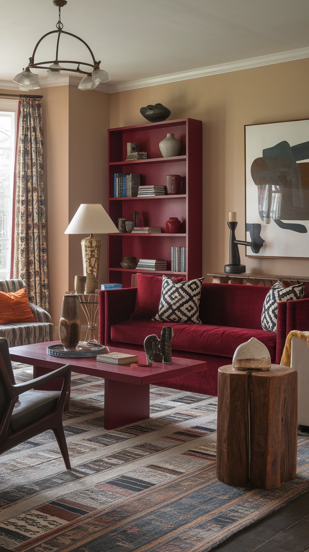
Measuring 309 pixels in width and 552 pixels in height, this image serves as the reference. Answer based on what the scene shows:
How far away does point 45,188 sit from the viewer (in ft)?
22.5

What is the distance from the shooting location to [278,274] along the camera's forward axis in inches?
228

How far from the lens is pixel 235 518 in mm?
2338

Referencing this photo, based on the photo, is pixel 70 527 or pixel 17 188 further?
pixel 17 188

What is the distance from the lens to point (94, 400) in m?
4.22

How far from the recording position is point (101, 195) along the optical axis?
7.11 meters

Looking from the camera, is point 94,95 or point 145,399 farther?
point 94,95

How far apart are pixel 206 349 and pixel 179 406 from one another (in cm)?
48

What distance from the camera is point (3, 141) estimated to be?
22.2 feet

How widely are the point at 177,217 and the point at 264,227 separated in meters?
1.12

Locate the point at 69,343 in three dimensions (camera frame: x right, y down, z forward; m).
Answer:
(-0.56, 0.44, 3.83)

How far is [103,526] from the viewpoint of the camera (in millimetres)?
2262

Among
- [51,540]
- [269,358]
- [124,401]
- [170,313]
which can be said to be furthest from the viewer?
[170,313]

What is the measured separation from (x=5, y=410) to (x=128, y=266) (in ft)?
14.6

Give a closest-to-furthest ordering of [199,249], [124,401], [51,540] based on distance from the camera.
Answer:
[51,540]
[124,401]
[199,249]

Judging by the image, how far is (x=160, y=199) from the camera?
22.1 feet

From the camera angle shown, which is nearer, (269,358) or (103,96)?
(269,358)

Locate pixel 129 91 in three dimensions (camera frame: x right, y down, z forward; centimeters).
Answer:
(-30, -221, 696)

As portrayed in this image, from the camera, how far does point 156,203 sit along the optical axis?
680cm

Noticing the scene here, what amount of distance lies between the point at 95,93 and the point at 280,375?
5.22 metres

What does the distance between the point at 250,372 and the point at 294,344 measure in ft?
3.05

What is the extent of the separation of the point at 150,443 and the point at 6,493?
928 mm

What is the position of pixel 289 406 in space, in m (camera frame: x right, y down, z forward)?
(0.62, 0.61, 2.70)
